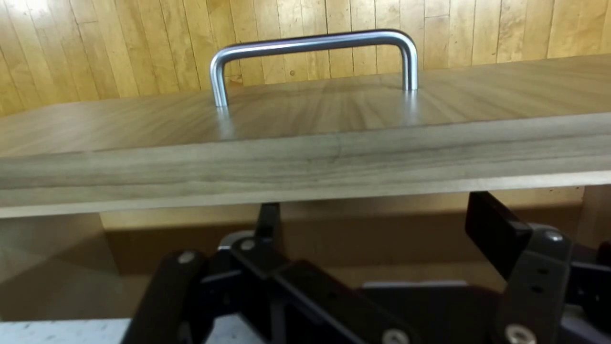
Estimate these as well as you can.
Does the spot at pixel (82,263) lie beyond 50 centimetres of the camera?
nope
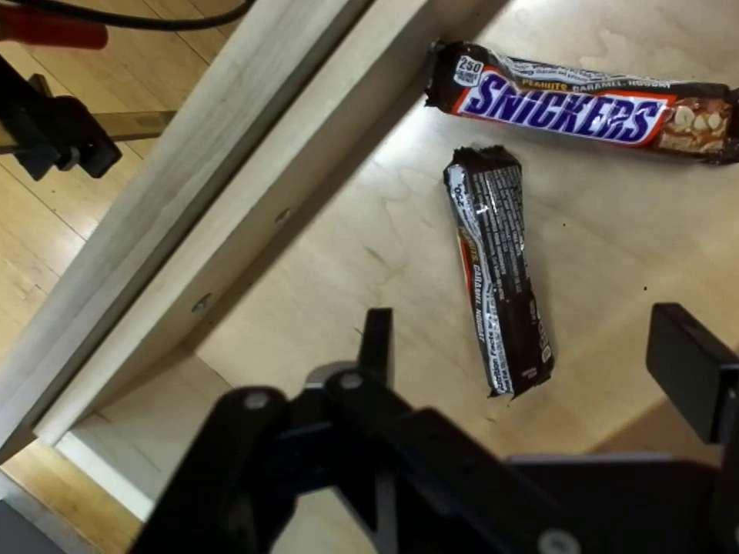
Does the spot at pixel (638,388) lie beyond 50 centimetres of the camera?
nope
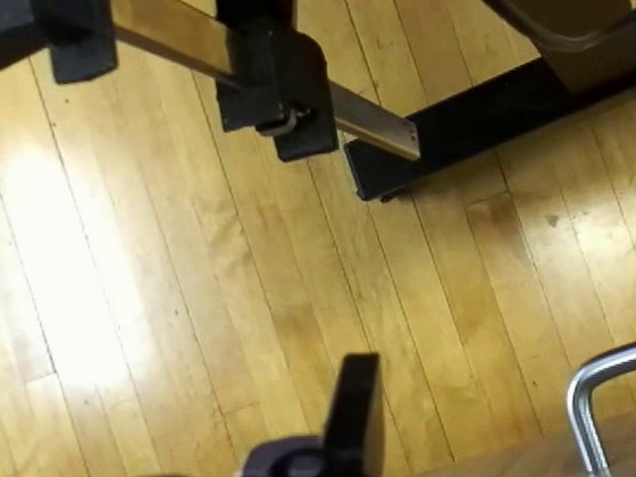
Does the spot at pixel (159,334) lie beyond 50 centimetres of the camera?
yep
